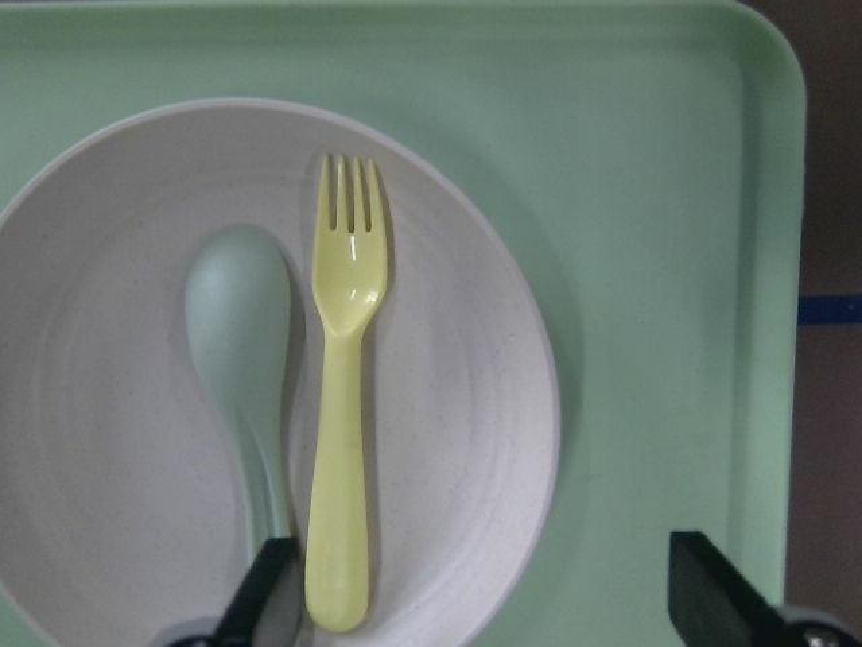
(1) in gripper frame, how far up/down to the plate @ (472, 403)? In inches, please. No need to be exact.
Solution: Up: 1 inch
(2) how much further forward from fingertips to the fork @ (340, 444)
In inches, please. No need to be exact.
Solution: 2 inches
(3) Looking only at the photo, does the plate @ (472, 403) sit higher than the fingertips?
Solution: Yes
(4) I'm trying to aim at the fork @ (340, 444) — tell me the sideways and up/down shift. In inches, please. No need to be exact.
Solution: Left: 2 inches / up: 0 inches
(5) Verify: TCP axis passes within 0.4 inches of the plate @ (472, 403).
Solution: No
